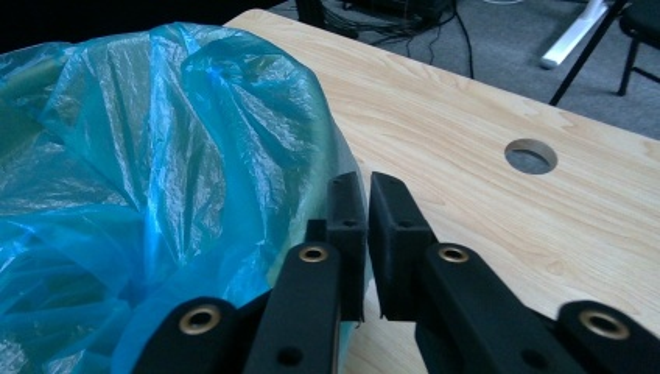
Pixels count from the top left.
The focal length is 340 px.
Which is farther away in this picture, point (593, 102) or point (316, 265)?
point (593, 102)
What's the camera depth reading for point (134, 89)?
18.7 cm
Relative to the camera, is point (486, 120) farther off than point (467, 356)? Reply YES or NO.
YES
